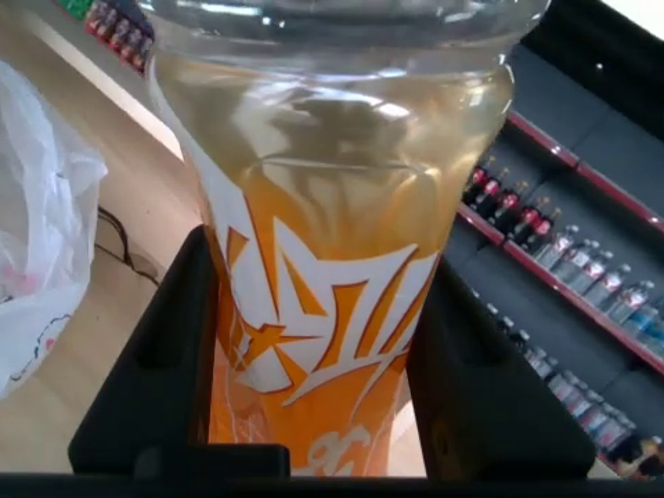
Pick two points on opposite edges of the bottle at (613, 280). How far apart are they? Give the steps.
Real size ~ 21.2 cm
Edge pixels: (590, 304), (628, 266)
Size in pixels = sqrt((628 - 590)**2 + (304 - 266)**2) = 54 px
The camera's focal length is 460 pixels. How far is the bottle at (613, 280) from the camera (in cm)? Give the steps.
Distance from the camera = focal length * real size / size in pixels = 460 * 21.2 / 54 = 180.6 cm
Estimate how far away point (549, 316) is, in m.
2.02
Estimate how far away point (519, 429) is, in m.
0.07
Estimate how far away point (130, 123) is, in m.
0.58
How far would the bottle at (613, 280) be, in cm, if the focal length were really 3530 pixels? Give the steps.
Distance from the camera = focal length * real size / size in pixels = 3530 * 21.2 / 54 = 1385.9 cm
